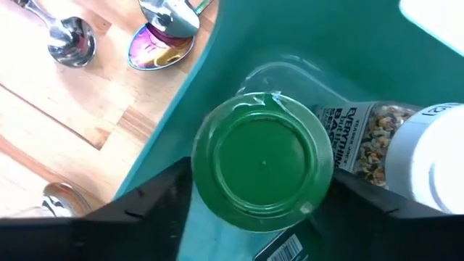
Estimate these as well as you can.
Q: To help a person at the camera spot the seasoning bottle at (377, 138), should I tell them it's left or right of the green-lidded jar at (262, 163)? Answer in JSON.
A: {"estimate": "right"}
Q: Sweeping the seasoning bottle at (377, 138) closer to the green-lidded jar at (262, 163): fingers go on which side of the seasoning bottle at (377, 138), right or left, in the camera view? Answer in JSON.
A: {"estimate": "right"}
